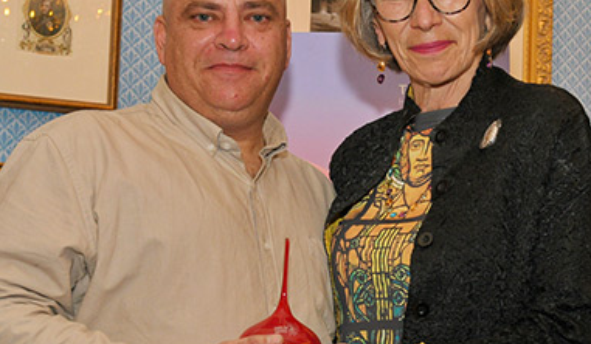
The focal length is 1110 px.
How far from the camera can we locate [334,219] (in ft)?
7.69

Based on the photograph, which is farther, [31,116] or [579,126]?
[31,116]

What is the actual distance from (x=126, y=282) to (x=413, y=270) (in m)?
0.53

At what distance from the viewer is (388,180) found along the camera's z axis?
229 centimetres

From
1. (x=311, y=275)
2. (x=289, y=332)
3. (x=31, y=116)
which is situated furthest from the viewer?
(x=31, y=116)

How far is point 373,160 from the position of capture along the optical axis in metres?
2.35

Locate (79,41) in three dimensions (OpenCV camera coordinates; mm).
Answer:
(-628, -382, 3268)

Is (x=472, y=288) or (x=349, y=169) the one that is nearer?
(x=472, y=288)

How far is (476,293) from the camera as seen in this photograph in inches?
78.7

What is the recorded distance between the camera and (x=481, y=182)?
206 centimetres

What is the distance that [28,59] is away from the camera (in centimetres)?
320

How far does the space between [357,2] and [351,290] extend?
64 cm

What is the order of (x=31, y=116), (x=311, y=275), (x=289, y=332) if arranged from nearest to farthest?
(x=289, y=332), (x=311, y=275), (x=31, y=116)

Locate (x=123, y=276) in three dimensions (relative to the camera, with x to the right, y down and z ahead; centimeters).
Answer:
(-32, 19, 208)

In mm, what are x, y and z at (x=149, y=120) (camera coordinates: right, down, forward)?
(-304, -109, 2336)

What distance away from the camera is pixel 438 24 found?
2256 millimetres

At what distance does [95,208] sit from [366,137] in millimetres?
687

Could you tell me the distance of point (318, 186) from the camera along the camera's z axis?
2.54 m

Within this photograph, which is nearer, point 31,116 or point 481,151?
point 481,151

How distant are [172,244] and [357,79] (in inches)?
43.1

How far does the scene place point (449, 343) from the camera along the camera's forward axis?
1966 millimetres

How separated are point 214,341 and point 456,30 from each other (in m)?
0.79

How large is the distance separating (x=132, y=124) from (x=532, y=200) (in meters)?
0.83
